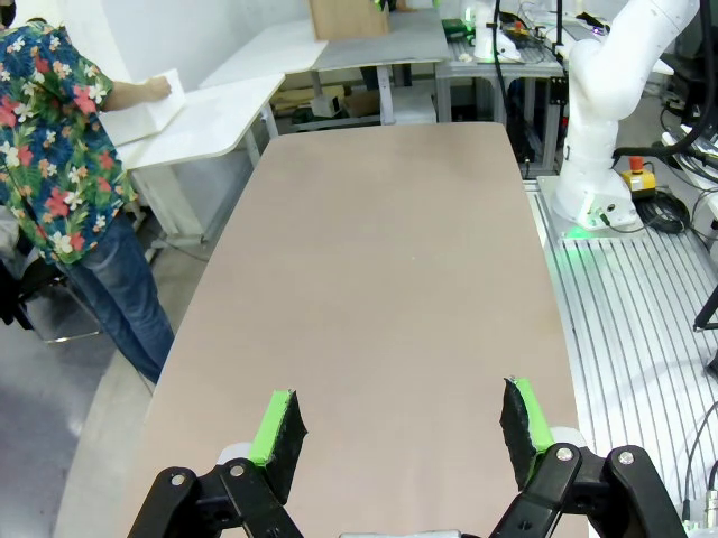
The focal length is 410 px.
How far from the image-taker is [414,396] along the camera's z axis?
50.2 centimetres

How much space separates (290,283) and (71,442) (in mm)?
1662

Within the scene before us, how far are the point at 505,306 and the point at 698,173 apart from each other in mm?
767

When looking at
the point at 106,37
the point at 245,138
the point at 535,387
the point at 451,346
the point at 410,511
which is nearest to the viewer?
the point at 410,511

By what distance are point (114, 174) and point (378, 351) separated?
0.867 meters

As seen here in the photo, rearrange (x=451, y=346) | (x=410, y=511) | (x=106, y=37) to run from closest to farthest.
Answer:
(x=410, y=511) → (x=451, y=346) → (x=106, y=37)

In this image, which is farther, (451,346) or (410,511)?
(451,346)

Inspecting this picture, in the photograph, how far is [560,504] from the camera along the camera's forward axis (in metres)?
0.072

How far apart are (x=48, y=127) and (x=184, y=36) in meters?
1.603

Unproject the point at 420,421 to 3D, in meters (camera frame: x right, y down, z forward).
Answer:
(0.072, 0.179, 0.478)

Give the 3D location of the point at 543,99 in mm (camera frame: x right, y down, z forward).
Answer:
(1050, -1029, 2034)

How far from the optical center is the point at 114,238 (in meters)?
0.962

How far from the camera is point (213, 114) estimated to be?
1.281 metres

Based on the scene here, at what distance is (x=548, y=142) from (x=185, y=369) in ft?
6.625

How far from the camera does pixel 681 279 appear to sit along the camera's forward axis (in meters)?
0.703

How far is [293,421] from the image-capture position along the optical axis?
127mm

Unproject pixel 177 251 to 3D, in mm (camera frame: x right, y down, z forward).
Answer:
(-1080, -151, 2224)

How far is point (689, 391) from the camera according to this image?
21.31 inches

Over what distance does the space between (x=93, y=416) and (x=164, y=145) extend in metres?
1.300

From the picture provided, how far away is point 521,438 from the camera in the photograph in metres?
0.107

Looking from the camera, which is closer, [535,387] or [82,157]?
[535,387]

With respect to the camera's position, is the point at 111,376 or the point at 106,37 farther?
the point at 111,376

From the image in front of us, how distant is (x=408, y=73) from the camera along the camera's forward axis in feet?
6.965
